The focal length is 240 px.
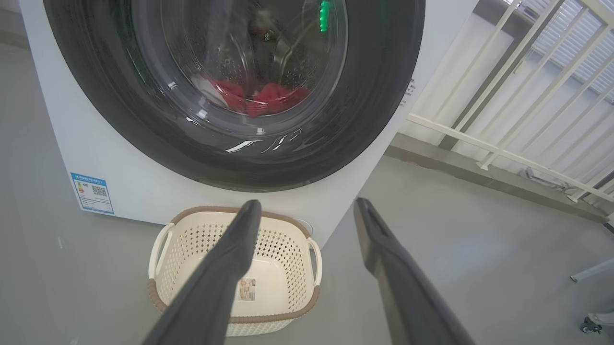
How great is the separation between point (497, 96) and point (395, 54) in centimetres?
132.8

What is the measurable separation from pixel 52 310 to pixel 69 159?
261mm

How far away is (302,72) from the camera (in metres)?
0.413

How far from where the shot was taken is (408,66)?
313mm

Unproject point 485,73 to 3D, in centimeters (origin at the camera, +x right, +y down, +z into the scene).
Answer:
(94.4, -49.8, 120.1)

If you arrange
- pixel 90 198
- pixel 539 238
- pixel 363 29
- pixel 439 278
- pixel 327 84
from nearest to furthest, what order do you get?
pixel 363 29 → pixel 327 84 → pixel 90 198 → pixel 439 278 → pixel 539 238

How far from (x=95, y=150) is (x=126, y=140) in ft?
0.227

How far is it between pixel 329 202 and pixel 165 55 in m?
0.405

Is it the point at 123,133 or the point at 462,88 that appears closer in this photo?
the point at 123,133

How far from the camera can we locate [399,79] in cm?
32.2

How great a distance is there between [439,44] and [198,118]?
39.4 centimetres

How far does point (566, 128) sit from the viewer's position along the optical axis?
128.0cm

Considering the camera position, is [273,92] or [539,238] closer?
[273,92]

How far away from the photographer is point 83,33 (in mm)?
281

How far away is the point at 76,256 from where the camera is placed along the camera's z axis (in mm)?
444

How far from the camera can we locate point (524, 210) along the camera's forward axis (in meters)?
1.294

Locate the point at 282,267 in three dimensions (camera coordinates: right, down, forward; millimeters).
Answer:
(-55, 235, 555)

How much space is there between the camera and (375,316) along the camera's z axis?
1.793ft

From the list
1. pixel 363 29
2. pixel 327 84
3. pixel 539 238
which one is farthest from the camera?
pixel 539 238

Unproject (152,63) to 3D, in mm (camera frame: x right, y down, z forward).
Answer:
(-230, -156, 344)

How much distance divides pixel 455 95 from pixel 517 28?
385 millimetres

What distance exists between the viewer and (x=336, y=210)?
0.530m

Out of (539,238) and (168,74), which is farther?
(539,238)
